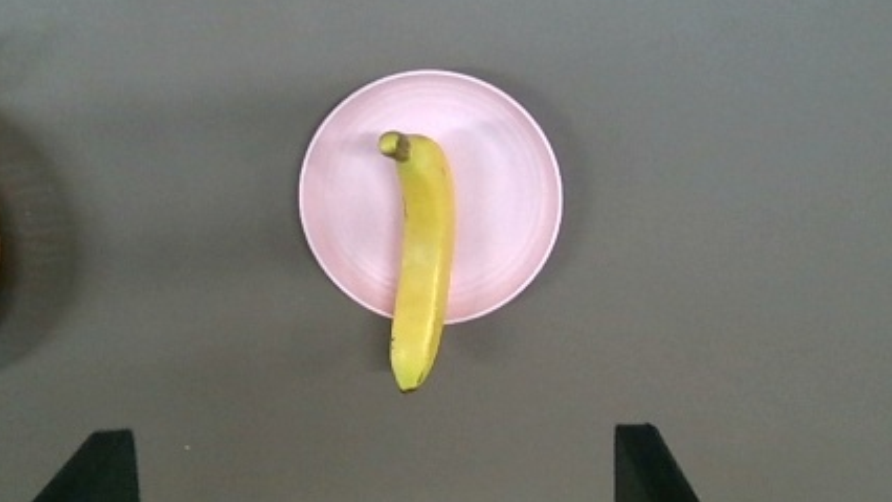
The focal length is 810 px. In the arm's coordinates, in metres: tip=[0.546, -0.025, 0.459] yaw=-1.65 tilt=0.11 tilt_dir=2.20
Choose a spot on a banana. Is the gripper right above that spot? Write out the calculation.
Banana: at (421, 164)
Spot straight below the gripper: (461, 111)
Offset right in the picture ≈ -0.026 m
Offset up in the picture ≈ -0.029 m
Picture right, in the arm's axes = (cos(yaw), sin(yaw)) = (cos(-1.65), sin(-1.65)) = (-0.079, -0.997)
Picture up, in the arm's axes = (-sin(yaw), cos(yaw)) = (0.997, -0.079)
Move = offset right × picture right + offset up × picture up = -0.026 × (-0.079, -0.997) + (-0.029) × (0.997, -0.079) = (-0.027, 0.028) m
Target = tip + move = (0.546, -0.025) + (-0.027, 0.028) = (0.519, 0.003) m
Distance to move = √((-0.027)² + 0.028²) = 0.039 m
Lined up (within 0.02 m)? 0.039 ≥ 0.02, so no
